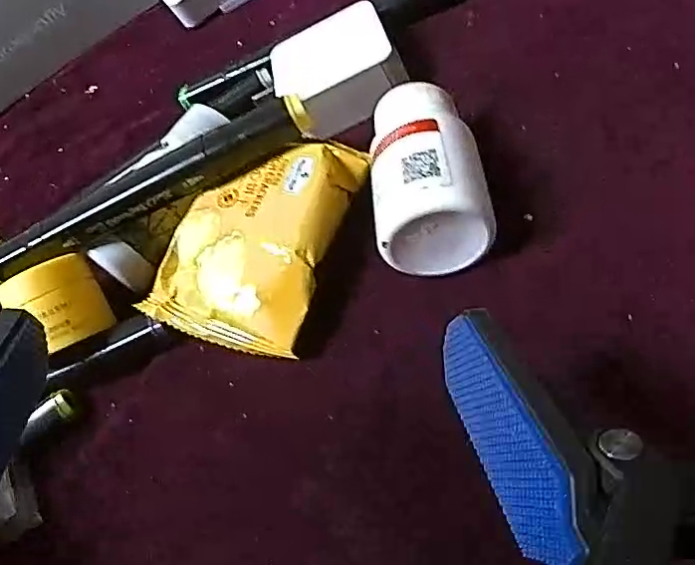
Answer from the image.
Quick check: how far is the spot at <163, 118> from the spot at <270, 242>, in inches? 6.0 in
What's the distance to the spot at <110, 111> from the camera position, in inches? 13.5 in
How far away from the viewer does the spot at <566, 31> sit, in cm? 21.3 cm
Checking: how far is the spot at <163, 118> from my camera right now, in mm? 307 mm
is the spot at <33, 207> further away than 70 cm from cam no
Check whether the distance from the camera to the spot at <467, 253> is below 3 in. no
